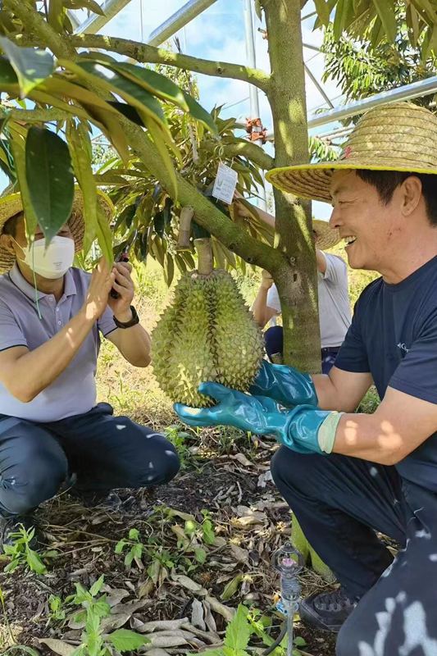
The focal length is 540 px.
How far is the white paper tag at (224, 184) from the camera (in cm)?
159.9
